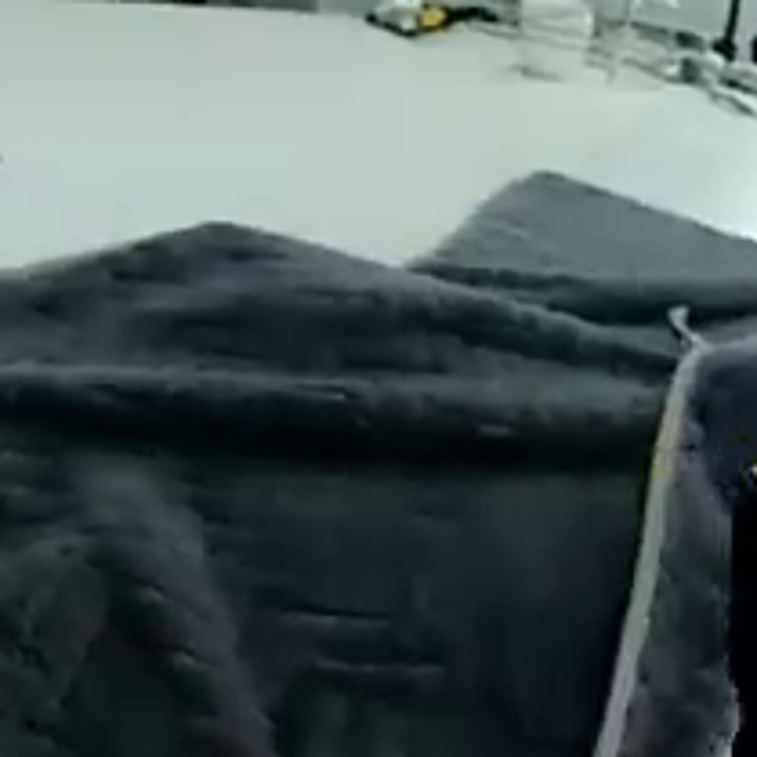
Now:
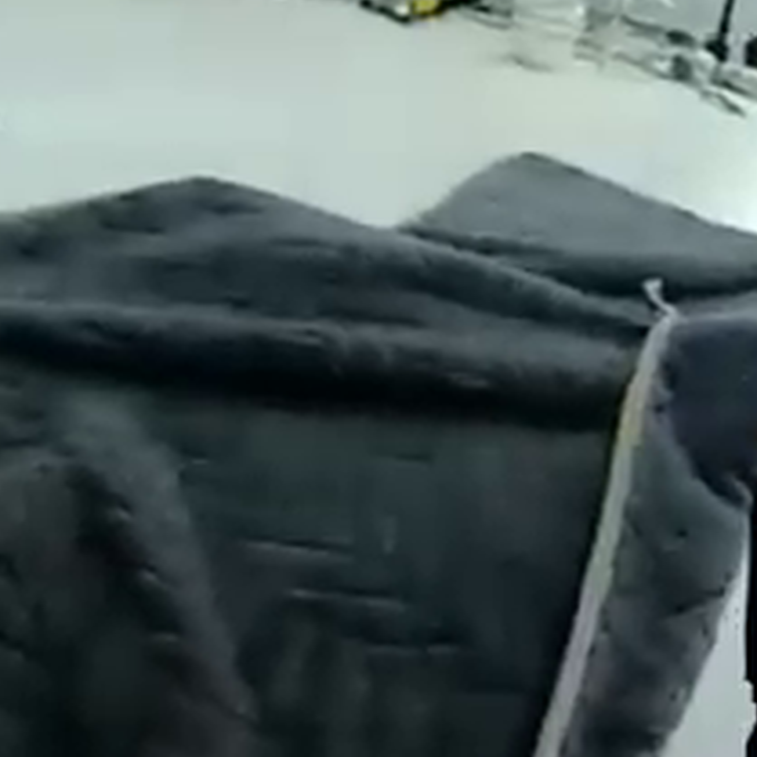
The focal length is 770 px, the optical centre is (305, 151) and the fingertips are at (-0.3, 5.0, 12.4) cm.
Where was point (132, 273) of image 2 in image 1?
[150, 330]
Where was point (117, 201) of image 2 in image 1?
[131, 251]
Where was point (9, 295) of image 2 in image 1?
[22, 358]
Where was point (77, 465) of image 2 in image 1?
[101, 543]
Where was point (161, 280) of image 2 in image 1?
[180, 337]
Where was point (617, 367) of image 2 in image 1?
[646, 405]
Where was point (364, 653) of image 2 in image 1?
[400, 723]
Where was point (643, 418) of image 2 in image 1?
[675, 459]
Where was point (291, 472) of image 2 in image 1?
[320, 535]
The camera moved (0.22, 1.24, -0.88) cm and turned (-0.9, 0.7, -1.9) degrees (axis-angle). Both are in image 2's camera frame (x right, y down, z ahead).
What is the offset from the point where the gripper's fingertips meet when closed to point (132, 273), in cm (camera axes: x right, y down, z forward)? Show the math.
In image 1: (150, 330)
Lens distortion: small
Corrected for the turn = (150, 330) rotated by (0.9, -0.7, 1.9) degrees = (135, 312)
Shift in y = 312 - 273 = 39 px
Pixels from centre = 312 - 151 = 161 px
Depth = (focal length * move down - pixels from centre * move ahead) / shift = (770 * 1.24 - 161 * (-0.88)) / 39 = (954.8 - (-141.68)) / 39 = 1096.48 / 39 = 28.1 cm
Right of the camera: about -6.5 cm
Down from the camera: about 4.6 cm
From the fingertips = (right, down, depth) - fingertips = (-6.5, 4.6, 28.1) - (-0.3, 5.0, 12.4) = (-6.2, -0.4, 15.7) cm
Would closing now pinch that exact spot? no
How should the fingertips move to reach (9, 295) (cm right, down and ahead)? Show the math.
In image 1: (22, 358)
Lens distortion: too large to triangulate
Depth by eye: about 24.9 cm
Right of the camera: about -10.2 cm
Down from the camera: about 5.0 cm
From the fingertips = (right, down, depth) - fingertips = (-10.2, 5.0, 24.9) - (-0.3, 5.0, 12.4) = (-9.9, 0.0, 12.5) cm
Would closing now pinch that exact spot? no
